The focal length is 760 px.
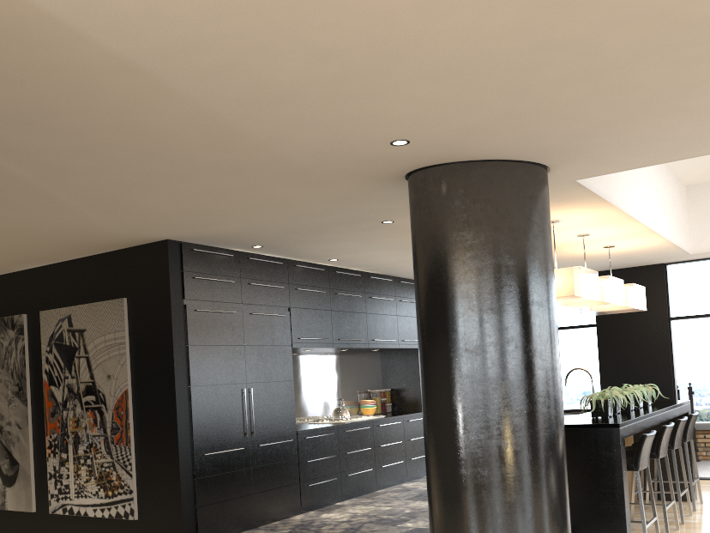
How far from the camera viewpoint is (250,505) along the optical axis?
6.55m

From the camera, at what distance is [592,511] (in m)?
5.49

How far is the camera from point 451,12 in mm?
2710

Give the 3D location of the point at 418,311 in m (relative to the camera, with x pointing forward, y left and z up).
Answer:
(4.59, -0.39, -0.28)

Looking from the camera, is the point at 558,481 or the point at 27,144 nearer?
the point at 27,144

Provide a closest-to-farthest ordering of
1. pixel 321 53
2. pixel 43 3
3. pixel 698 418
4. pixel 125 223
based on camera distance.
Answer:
pixel 43 3 < pixel 321 53 < pixel 125 223 < pixel 698 418

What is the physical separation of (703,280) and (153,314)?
6.86 m

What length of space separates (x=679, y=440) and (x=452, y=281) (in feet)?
12.7

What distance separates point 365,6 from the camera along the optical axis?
8.62 ft

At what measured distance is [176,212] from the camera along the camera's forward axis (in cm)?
532

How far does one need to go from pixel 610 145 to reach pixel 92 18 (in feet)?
9.66

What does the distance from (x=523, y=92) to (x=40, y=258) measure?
15.9ft

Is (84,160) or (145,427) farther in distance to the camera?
(145,427)

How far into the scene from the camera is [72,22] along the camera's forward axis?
102 inches

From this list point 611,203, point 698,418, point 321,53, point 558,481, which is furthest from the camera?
point 698,418

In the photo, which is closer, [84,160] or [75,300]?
[84,160]

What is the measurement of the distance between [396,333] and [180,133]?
580 centimetres

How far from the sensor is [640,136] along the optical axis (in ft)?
14.0

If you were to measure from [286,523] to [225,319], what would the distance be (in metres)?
1.95

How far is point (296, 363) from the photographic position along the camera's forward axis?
8.54 metres

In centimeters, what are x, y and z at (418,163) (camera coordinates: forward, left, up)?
(451, -37, 59)

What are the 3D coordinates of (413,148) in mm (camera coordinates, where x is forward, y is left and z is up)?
(4211, -317, 633)

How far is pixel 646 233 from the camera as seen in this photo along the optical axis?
739 cm
